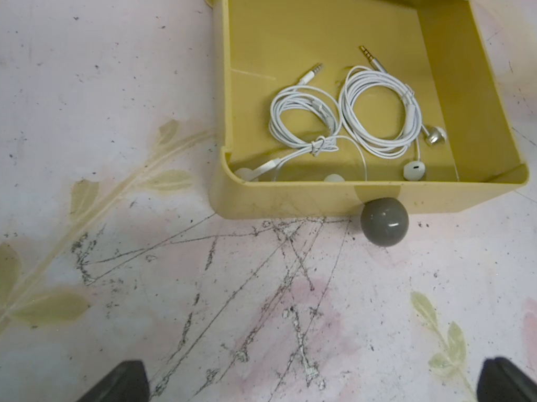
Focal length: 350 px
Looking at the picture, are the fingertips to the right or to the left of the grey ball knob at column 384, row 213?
Left.
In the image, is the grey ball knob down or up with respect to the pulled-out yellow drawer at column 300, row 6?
Down.
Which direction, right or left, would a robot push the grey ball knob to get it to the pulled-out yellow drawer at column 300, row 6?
Left.
